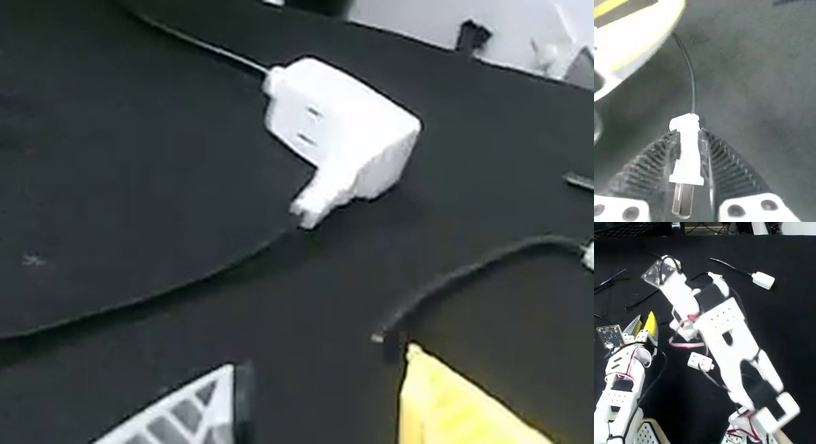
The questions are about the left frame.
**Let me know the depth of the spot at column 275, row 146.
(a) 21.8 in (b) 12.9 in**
(b) 12.9 in

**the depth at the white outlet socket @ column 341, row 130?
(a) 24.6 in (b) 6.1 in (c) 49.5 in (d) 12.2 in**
(d) 12.2 in

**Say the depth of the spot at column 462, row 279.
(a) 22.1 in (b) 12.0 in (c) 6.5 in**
(b) 12.0 in

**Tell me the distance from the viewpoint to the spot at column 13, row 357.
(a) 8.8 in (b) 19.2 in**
(a) 8.8 in

